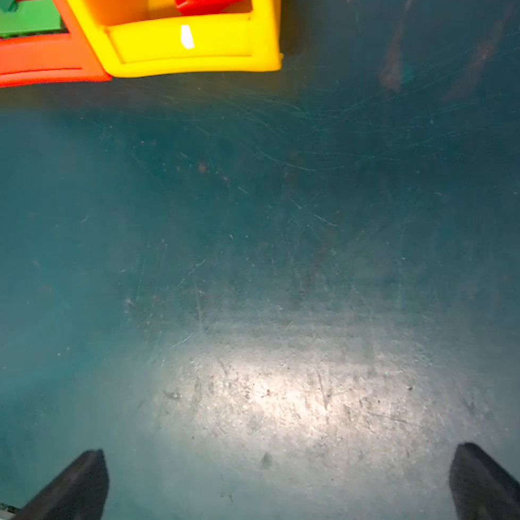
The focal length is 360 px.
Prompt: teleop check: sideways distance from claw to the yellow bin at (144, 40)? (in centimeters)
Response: 6.9 cm to the left

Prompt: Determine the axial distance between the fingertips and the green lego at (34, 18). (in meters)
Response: approx. 0.237 m

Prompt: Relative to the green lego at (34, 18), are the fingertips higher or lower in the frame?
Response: lower

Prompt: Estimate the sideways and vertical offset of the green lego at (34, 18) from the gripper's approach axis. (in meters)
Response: 0.156 m to the left, 0.120 m up

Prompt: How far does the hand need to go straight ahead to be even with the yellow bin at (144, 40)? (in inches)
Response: approx. 7.5 in

